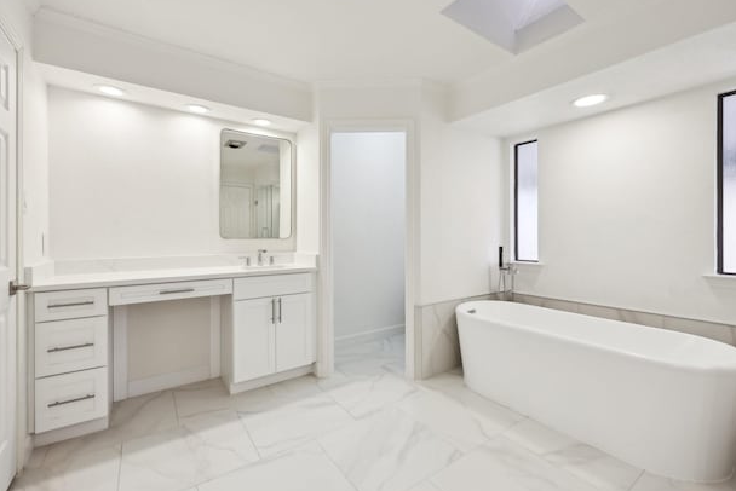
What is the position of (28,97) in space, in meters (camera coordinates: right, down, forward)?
(-1.86, -0.81, 1.92)

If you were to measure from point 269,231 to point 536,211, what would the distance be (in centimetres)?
249

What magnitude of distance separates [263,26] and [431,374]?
2.81 meters

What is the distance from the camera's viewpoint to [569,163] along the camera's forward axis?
2873 millimetres

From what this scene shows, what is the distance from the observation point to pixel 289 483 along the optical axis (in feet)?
5.48

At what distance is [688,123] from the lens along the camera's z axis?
2.21 meters

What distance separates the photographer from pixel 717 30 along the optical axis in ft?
5.12

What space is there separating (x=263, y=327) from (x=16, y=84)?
194cm

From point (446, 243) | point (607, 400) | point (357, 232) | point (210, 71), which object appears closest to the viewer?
point (607, 400)

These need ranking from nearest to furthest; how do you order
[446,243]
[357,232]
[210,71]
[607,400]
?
[607,400], [210,71], [446,243], [357,232]

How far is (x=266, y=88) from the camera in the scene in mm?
2737

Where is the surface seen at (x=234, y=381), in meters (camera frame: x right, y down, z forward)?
(-0.97, 0.99, 2.53)

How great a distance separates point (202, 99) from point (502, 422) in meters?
2.99

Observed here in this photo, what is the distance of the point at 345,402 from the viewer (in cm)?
247

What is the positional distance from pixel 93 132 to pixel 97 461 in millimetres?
2061

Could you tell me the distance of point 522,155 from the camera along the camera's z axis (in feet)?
11.0

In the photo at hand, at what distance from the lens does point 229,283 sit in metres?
2.50

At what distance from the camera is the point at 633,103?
2.45 meters

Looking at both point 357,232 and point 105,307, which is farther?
point 357,232

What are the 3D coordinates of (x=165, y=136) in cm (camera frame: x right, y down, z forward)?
(-156, -84, 267)

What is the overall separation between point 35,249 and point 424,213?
2529 millimetres

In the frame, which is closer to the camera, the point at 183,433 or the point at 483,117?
the point at 183,433

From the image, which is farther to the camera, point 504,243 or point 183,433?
point 504,243
